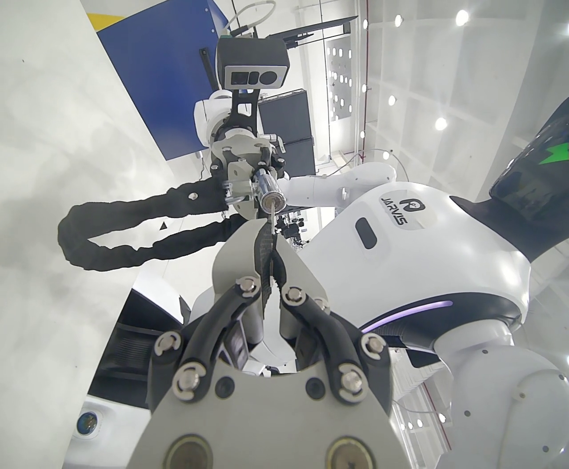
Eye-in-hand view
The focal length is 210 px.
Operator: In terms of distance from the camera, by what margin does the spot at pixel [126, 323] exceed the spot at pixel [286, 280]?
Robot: 62.0 centimeters farther.
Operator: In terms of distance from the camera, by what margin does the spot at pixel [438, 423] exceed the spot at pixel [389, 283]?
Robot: 338.5 centimeters farther.
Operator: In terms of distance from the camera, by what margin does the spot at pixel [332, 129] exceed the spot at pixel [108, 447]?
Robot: 567.9 centimeters farther.
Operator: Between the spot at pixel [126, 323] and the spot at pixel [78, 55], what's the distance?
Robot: Straight line: 75.0 centimeters.
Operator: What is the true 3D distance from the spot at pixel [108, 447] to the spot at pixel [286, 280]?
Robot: Estimated: 74.2 centimeters.
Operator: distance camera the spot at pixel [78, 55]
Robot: Looks like 33.4 centimeters.
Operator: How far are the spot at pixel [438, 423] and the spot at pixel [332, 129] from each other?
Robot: roughly 728.8 centimeters
